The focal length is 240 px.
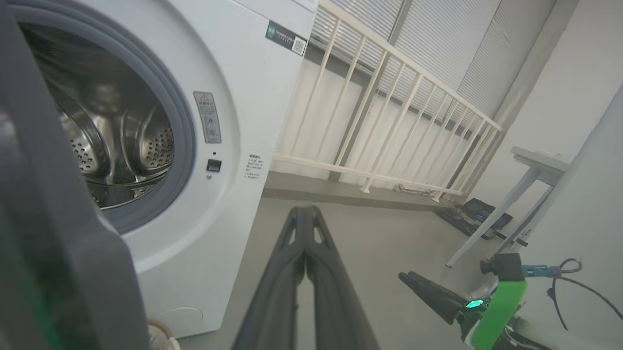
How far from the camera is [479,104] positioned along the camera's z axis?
2061 mm

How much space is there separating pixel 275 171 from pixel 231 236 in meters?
0.965

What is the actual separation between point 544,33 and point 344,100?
6.993 feet

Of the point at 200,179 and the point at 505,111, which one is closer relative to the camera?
the point at 200,179

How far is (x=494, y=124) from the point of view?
2.132 metres

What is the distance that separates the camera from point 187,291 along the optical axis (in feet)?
1.567

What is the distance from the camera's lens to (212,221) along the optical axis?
0.438 m

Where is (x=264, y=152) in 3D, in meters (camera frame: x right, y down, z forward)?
(-0.076, -0.030, 0.410)

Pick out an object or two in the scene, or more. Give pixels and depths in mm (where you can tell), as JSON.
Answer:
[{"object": "white railing", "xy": [390, 121], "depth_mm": 1615}, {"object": "white table leg", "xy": [506, 203]}]

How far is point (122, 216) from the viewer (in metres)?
0.391

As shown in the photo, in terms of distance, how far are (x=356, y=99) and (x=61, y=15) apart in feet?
4.387

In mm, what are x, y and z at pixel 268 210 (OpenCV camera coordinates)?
(-185, 189, 1110)

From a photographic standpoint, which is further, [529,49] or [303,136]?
[529,49]

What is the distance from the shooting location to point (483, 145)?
225.9 centimetres

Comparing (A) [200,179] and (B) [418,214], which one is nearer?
(A) [200,179]

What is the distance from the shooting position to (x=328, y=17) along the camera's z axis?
1164 mm

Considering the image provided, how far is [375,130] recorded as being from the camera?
158.3cm

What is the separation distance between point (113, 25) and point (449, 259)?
155.4cm
